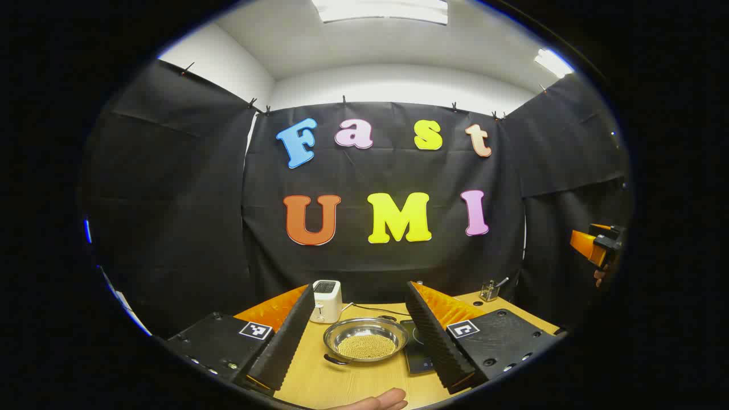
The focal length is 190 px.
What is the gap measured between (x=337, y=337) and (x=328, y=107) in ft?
4.53

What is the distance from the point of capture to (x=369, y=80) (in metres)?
1.30

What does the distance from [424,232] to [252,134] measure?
4.215ft

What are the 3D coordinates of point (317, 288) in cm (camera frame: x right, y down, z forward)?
(-18.7, 37.0, 66.0)

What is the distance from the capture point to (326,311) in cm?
55.7

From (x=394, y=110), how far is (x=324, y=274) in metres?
1.21

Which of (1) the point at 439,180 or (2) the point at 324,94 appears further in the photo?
(2) the point at 324,94

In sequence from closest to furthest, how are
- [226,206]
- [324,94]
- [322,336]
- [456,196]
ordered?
1. [322,336]
2. [226,206]
3. [456,196]
4. [324,94]

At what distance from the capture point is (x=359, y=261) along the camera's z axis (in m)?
0.91

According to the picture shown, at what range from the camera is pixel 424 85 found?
1284 mm

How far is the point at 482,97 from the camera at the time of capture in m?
1.17

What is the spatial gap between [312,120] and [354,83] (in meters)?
0.77

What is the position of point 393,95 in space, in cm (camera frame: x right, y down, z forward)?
(25.2, -109.2, 125.2)

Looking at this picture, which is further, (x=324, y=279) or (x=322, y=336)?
(x=324, y=279)

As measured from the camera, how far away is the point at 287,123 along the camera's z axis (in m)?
0.99

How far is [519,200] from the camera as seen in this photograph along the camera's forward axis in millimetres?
892

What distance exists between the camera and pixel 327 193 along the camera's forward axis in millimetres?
956

